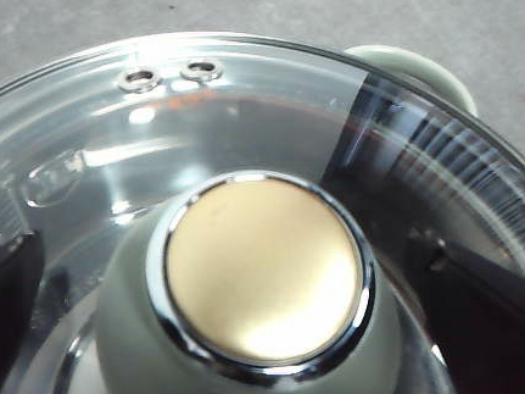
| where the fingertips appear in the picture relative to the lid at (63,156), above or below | below |
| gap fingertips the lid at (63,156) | 0.096 metres |
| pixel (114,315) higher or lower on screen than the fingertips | lower |
